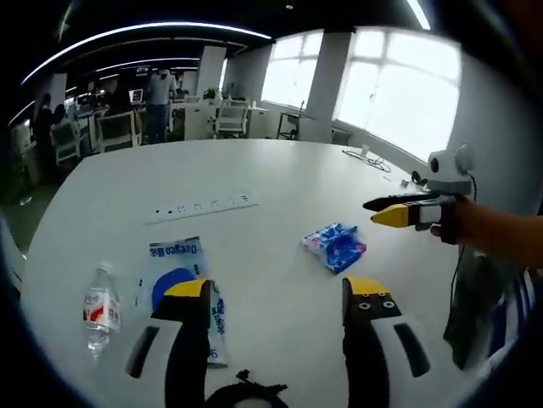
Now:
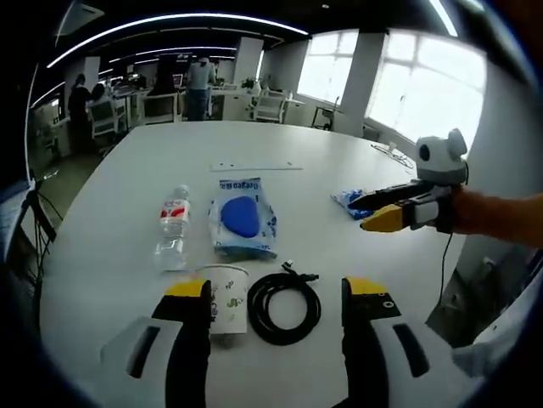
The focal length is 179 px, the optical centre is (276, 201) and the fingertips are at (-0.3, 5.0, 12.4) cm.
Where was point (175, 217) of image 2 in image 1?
[94, 321]
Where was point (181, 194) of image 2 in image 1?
[102, 278]
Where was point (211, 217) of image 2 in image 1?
[139, 308]
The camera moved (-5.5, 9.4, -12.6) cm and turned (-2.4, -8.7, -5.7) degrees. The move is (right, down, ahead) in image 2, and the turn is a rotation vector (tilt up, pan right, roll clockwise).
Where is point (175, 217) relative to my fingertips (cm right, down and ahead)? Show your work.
Match in image 1: (94, 321)
Lens distortion: too large to triangulate
Depth ≈ 24.8 cm
Right of the camera ≈ -15.9 cm
Down from the camera ≈ 2.4 cm
Offset = (right, down, depth) - fingertips = (-15.9, 2.4, 24.8) - (-0.3, 5.0, 12.4) = (-15.6, -2.6, 12.4) cm
Between the fingers? no
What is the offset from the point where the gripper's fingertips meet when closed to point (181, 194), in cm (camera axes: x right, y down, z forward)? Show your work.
Match in image 1: (102, 278)
Lens distortion: too large to triangulate
Depth ≈ 30.8 cm
Right of the camera ≈ -18.0 cm
Down from the camera ≈ -1.4 cm
Offset = (right, down, depth) - fingertips = (-18.0, -1.4, 30.8) - (-0.3, 5.0, 12.4) = (-17.7, -6.4, 18.4) cm
Between the fingers? no
